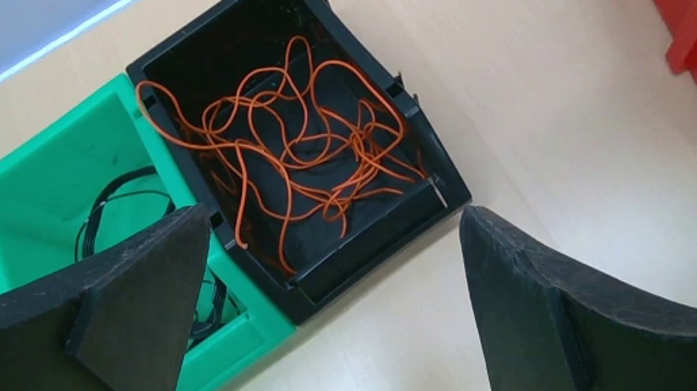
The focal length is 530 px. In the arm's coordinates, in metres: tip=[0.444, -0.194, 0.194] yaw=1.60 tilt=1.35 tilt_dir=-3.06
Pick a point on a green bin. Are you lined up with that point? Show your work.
Green bin: at (26, 204)
Going straight down, the gripper lands at: (420, 316)
Error right in the image ≈ -0.243 m
Error up in the image ≈ 0.073 m
Image right, in the arm's axes = (cos(yaw), sin(yaw)) = (cos(1.60), sin(1.60)) = (-0.029, 1.000)
Image up, in the arm's axes = (-sin(yaw), cos(yaw)) = (-1.000, -0.029)
Move = error right · image right + error up · image up = -0.243 · (-0.029, 1.000) + 0.073 · (-1.000, -0.029) = (-0.066, -0.245) m
Target = tip + move = (0.444, -0.194) + (-0.066, -0.245) = (0.378, -0.439) m
Length of the move = √((-0.066)² + (-0.245)²) = 0.254 m
Lined up (within 0.02 m)? 0.254 ≥ 0.02, so no
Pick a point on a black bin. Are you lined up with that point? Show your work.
Black bin: at (188, 69)
Going straight down, the gripper lands at: (420, 316)
Error right in the image ≈ -0.128 m
Error up in the image ≈ 0.147 m
Image right, in the arm's axes = (cos(yaw), sin(yaw)) = (cos(1.60), sin(1.60)) = (-0.029, 1.000)
Image up, in the arm's axes = (-sin(yaw), cos(yaw)) = (-1.000, -0.029)
Move = error right · image right + error up · image up = -0.128 · (-0.029, 1.000) + 0.147 · (-1.000, -0.029) = (-0.143, -0.132) m
Target = tip + move = (0.444, -0.194) + (-0.143, -0.132) = (0.301, -0.326) m
Length of the move = √((-0.143)² + (-0.132)²) = 0.195 m
Lined up (within 0.02 m)? 0.195 ≥ 0.02, so no
